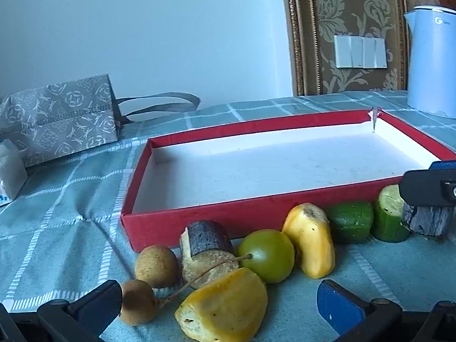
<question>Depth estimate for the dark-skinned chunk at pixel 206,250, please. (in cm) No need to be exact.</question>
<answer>Close to 17 centimetres.</answer>
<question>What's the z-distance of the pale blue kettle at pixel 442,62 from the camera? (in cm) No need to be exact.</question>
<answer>Maybe 42 centimetres.</answer>
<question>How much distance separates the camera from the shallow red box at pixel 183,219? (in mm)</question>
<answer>The shallow red box at pixel 183,219 sits about 213 millimetres away.</answer>
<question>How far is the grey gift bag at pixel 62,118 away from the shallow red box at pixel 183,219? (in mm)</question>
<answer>Somewhere around 364 millimetres.</answer>
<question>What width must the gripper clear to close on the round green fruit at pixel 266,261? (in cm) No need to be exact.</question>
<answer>Somewhere near 4 centimetres.</answer>
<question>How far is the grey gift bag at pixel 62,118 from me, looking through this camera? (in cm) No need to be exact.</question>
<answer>I'd say 44 centimetres.</answer>
